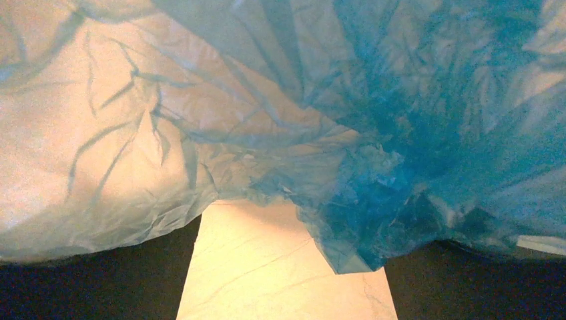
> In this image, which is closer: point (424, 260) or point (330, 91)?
point (424, 260)
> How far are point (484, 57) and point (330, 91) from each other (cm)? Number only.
6.3
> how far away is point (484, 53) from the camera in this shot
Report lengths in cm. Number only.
11.4
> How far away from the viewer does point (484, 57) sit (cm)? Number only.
11.4
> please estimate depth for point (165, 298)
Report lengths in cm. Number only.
10.0
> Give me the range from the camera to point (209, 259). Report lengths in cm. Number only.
22.1
